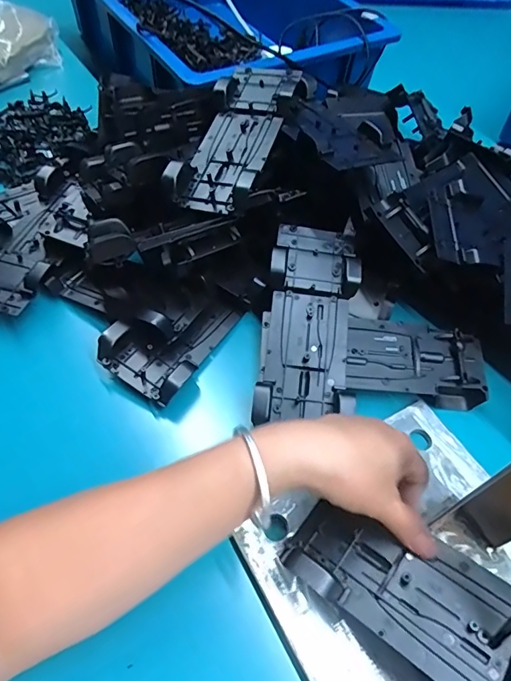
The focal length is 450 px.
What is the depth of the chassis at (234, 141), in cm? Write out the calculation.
Opposite edges: (275, 69), (190, 209)
True size ≈ 15.4 cm
Size in the image = √((275 − 190)² + (209 − 69)²) = 164 px
Distance = focal length × true size ÷ size in the image = 450 × 15.4 ÷ 164 = 42.3 cm
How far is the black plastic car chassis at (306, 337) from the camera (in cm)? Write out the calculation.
Opposite edges: (322, 230), (293, 419)
True size ≈ 16.3 cm
Size in the image = √((322 − 293)² + (419 − 230)²) = 191 px
Distance = focal length × true size ÷ size in the image = 450 × 16.3 ÷ 191 = 38.4 cm
